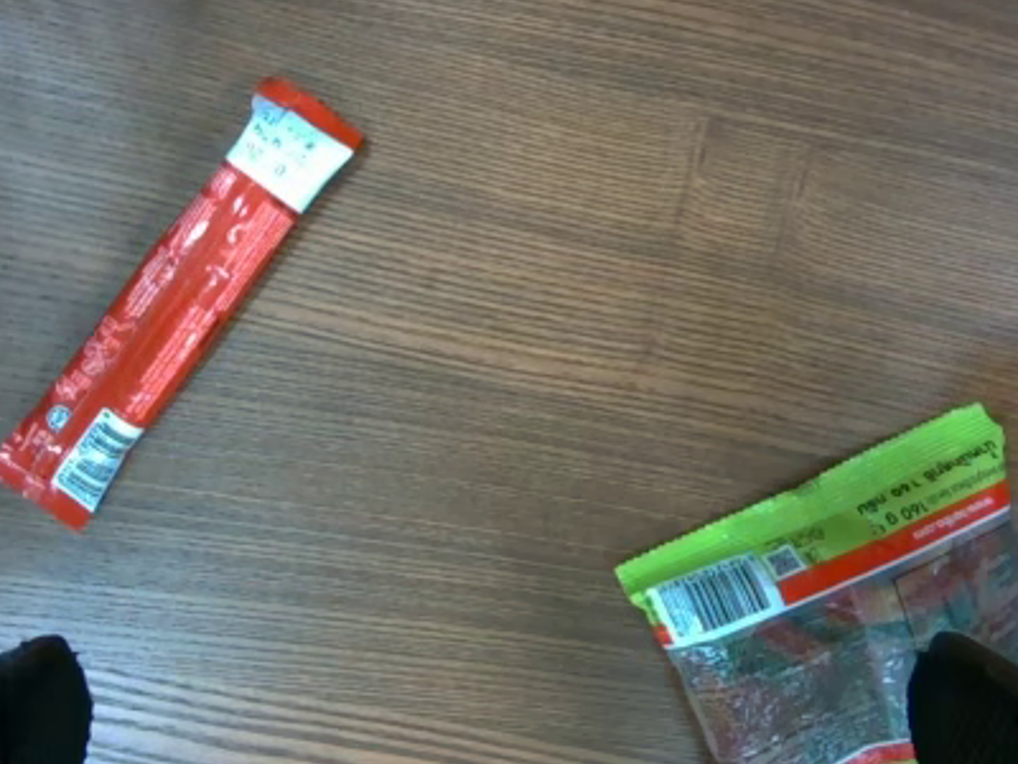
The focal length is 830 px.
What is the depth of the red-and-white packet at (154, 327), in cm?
25.7
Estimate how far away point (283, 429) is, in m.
0.267
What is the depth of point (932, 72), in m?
0.277
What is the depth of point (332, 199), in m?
0.261
